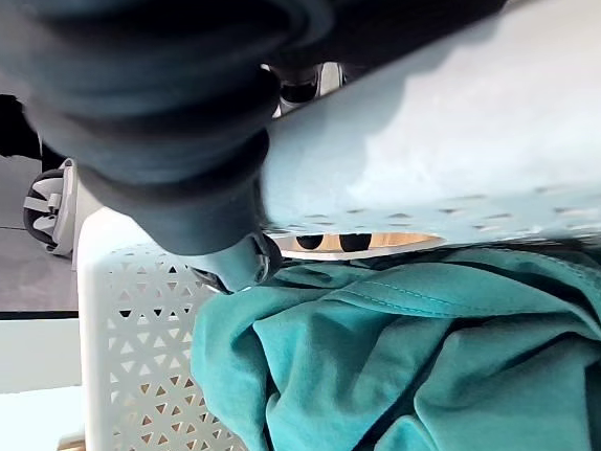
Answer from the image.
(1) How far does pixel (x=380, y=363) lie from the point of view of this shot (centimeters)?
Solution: About 11.0 centimeters from the camera.
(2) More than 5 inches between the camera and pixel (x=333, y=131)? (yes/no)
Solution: no
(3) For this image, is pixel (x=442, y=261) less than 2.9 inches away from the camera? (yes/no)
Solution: no
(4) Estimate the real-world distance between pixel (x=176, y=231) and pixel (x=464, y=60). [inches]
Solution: Estimated: 2.3 inches.
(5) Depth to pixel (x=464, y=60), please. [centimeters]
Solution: I'd say 4.6 centimeters.
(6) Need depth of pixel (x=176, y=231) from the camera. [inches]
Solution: 2.6 inches from the camera.
